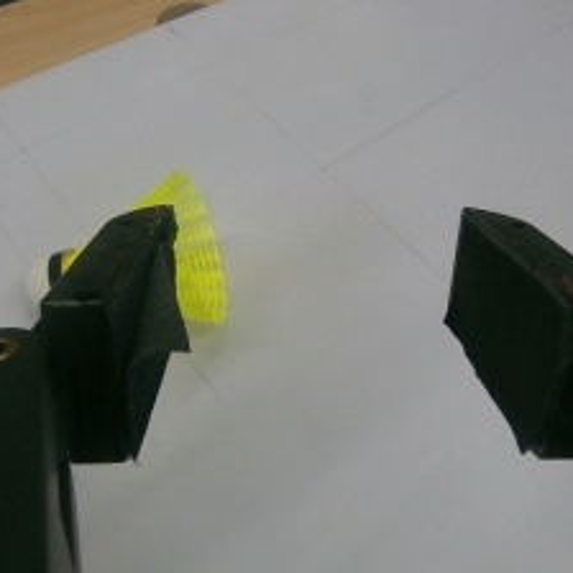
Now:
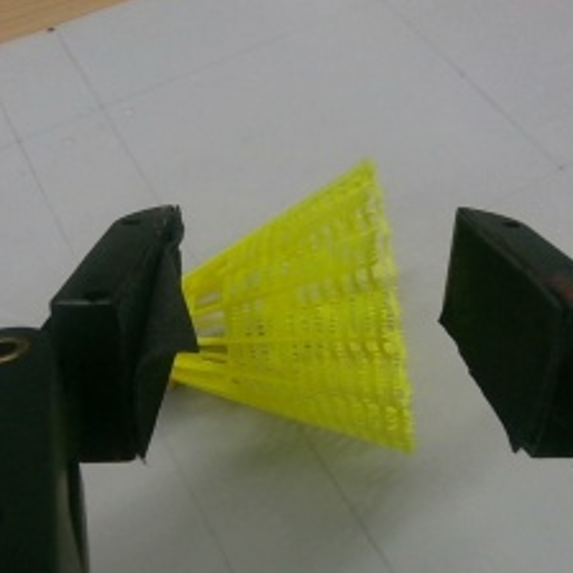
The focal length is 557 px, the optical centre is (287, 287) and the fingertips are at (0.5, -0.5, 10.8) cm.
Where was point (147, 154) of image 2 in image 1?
[58, 179]
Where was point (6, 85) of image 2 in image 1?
out of view
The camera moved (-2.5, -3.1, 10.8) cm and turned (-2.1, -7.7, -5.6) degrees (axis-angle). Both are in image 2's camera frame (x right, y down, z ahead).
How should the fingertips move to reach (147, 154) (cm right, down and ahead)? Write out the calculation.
Same point in image 1: (58, 179)
Lens distortion: small
With the camera's turn undone = (58, 179) rotated by (2.1, 7.7, 5.6) degrees = (152, 145)
Parallax in y = 145 − 154 = -9 px, too small to triangulate
Depth ≈ 18.5 cm
Right of the camera = (x − centre x) × depth ÷ focal length = (147 − 287) × 18.5 ÷ 557 = -4.6 cm
Down from the camera = (y − centre y) × depth ÷ focal length = (154 − 287) × 18.5 ÷ 557 = -4.4 cm
Offset = (right, down, depth) − fingertips = (-4.6, -4.4, 18.5) − (0.5, -0.5, 10.8) = (-5.1, -3.9, 7.7) cm
Between the fingers? no
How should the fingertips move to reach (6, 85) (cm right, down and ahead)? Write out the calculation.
Same point in image 1: out of view, so can't triangulate
Depth ≈ 19.9 cm
Right of the camera = (x − centre x) × depth ÷ focal length = (6 − 287) × 19.9 ÷ 557 = -10.0 cm
Down from the camera = (y − centre y) × depth ÷ focal length = (85 − 287) × 19.9 ÷ 557 = -7.2 cm
Offset = (right, down, depth) − fingertips = (-10.0, -7.2, 19.9) − (0.5, -0.5, 10.8) = (-10.5, -6.7, 9.1) cm
Between the fingers? no
